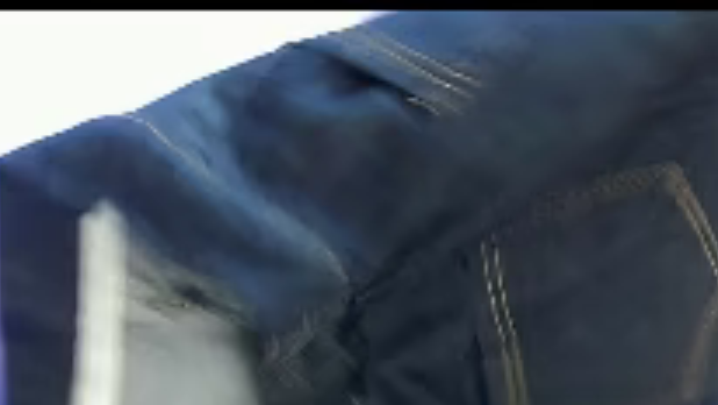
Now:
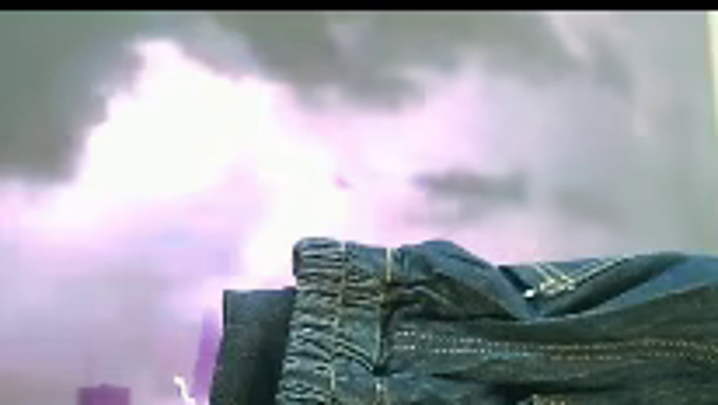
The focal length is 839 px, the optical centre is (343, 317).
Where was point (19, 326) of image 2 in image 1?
out of view
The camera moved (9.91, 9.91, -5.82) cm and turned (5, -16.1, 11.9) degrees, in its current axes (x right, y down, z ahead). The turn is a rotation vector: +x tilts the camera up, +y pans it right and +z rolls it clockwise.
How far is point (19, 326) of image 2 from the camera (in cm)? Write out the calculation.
Match in image 1: out of view, so can't triangulate
Depth ~ 36.3 cm
